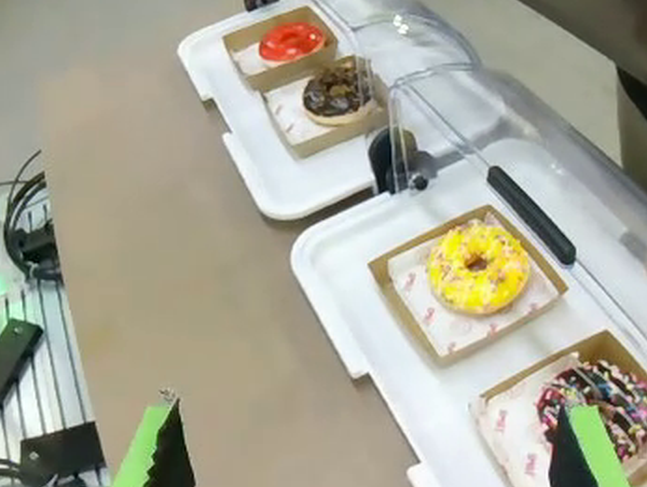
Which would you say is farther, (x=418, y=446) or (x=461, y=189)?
(x=461, y=189)

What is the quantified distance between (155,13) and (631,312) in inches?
121.62

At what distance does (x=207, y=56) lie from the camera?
0.980 m

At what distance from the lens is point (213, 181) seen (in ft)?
2.658

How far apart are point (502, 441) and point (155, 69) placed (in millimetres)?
770

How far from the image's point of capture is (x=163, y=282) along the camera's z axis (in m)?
0.723

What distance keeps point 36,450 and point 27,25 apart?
3224 millimetres

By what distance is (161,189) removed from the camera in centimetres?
82.4

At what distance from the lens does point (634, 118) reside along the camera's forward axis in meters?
0.970

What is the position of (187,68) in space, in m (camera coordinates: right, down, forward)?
(-0.198, -0.253, 0.943)

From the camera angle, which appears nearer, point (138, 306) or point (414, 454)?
point (414, 454)

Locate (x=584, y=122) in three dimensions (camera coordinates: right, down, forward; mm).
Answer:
(815, -379, 1980)

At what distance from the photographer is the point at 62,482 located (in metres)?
0.725

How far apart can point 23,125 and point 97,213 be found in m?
2.138

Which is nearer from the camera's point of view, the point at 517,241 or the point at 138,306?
the point at 517,241

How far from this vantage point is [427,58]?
614 millimetres

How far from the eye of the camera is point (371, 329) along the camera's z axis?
622 mm

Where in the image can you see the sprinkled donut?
[599, 409]
